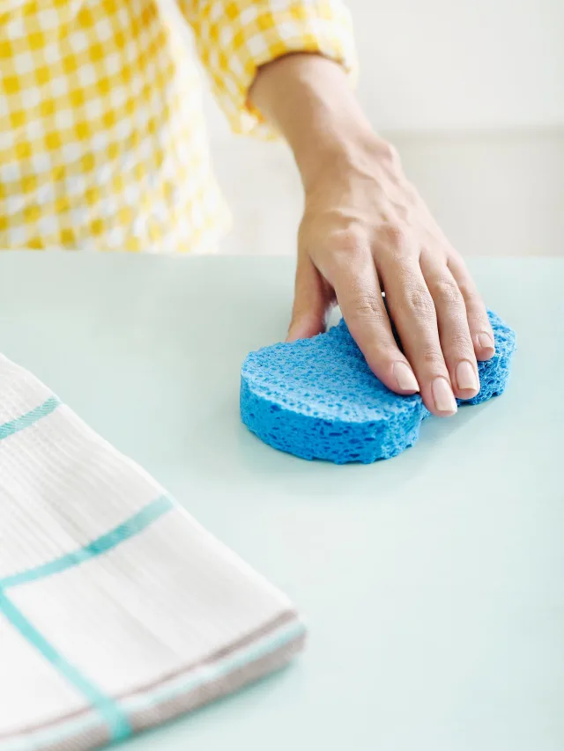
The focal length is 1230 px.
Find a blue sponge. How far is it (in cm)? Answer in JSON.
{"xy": [341, 399], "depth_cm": 57.9}
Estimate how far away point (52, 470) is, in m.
0.51
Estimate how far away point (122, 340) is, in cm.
66.0
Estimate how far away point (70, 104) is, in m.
0.83
